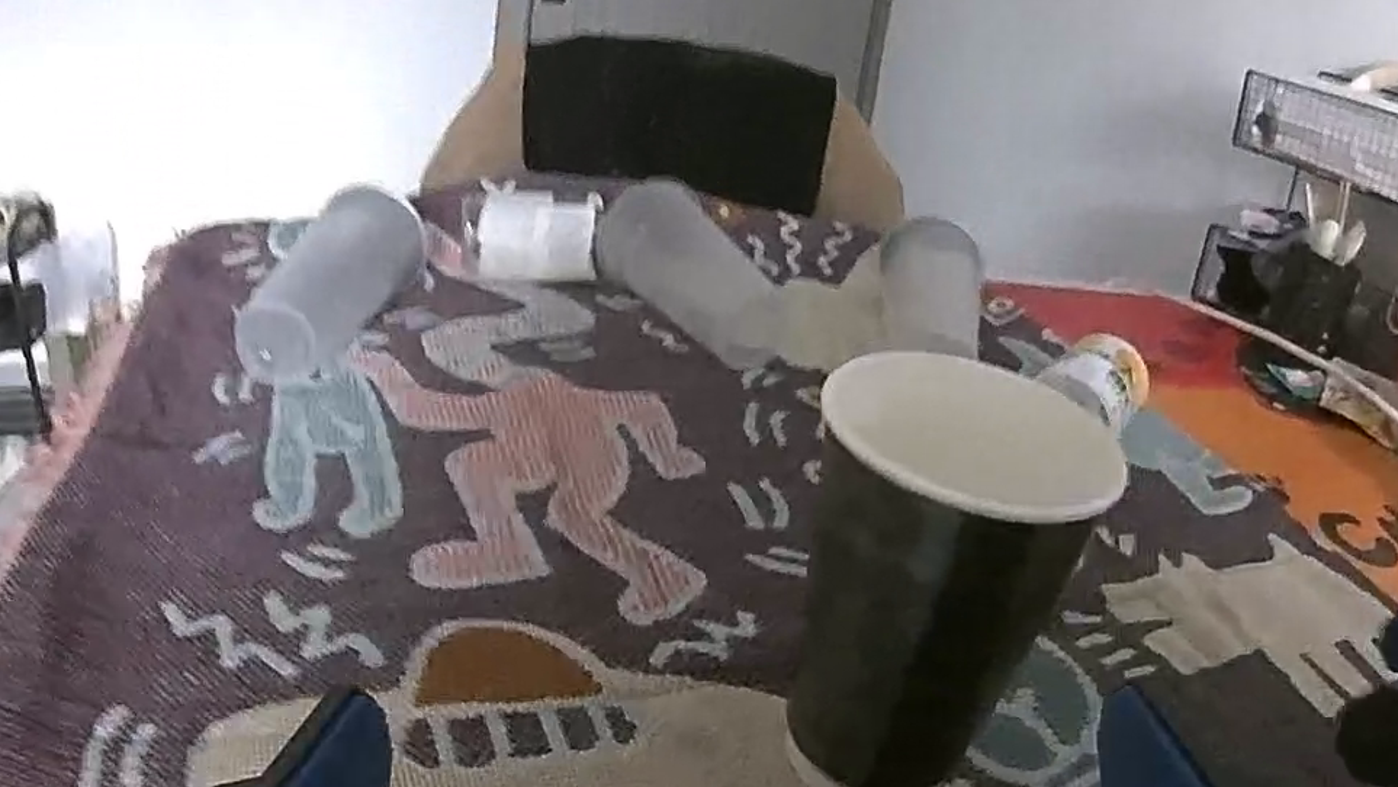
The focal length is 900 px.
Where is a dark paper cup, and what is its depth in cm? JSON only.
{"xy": [970, 482], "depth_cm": 21.7}
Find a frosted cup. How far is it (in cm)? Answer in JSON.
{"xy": [357, 253], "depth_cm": 52.0}
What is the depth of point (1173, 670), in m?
0.360
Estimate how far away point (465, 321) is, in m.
0.580
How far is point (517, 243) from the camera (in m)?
0.629
